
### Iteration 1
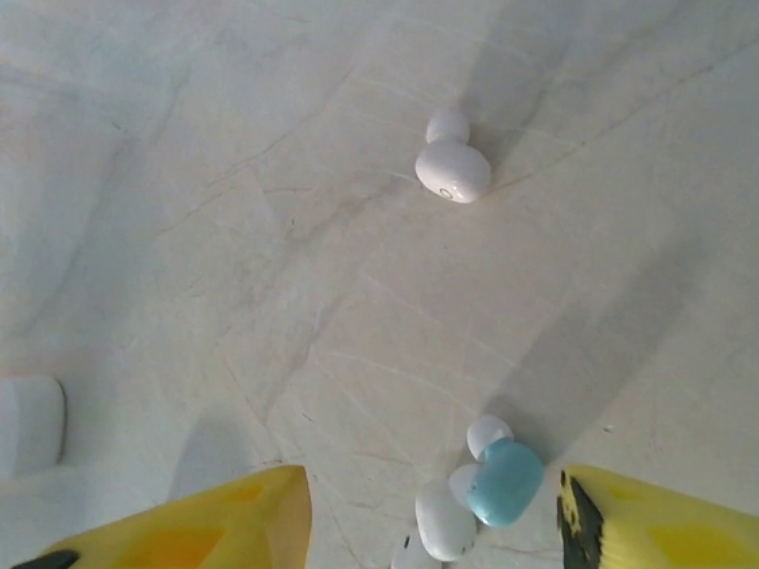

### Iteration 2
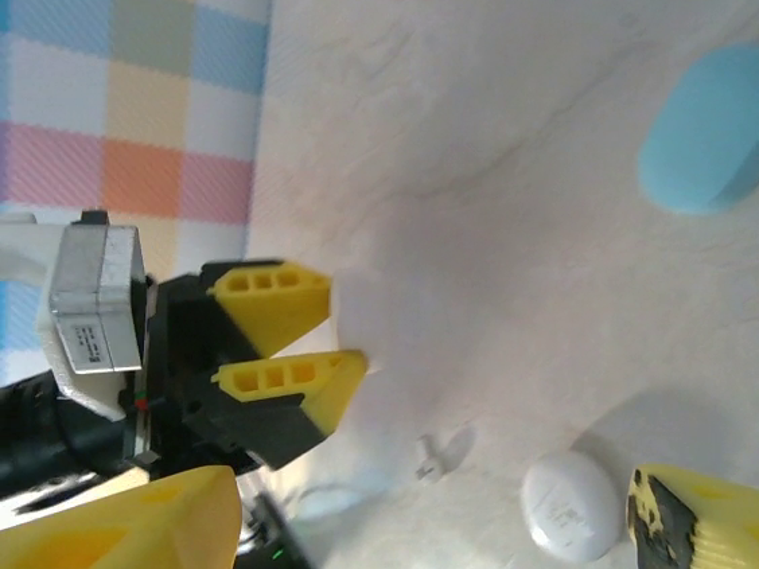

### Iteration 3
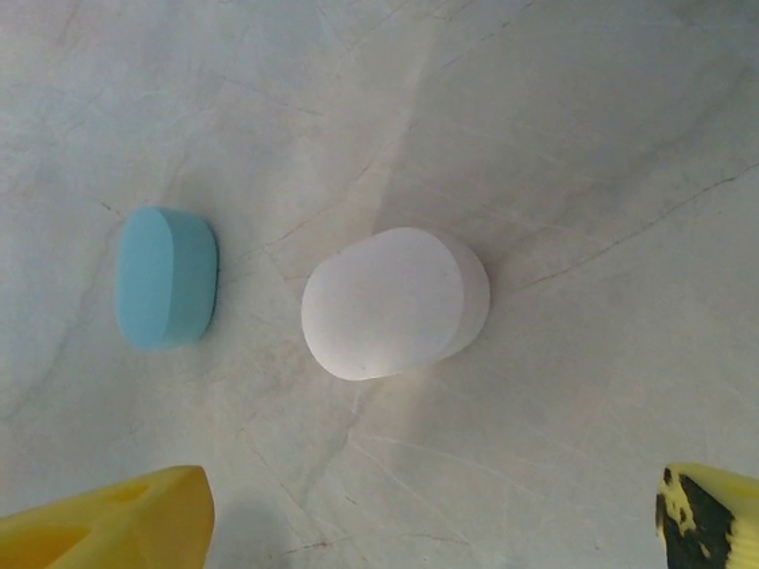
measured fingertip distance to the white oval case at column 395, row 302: 66 millimetres
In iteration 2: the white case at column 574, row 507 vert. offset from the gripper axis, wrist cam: down 115 millimetres
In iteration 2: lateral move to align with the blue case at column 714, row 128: right 99 millimetres
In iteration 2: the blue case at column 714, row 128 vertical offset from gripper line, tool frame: up 43 millimetres
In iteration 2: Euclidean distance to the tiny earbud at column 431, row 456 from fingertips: 269 millimetres
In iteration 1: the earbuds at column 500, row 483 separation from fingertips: 40 millimetres
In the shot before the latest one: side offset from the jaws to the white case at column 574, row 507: right 64 millimetres
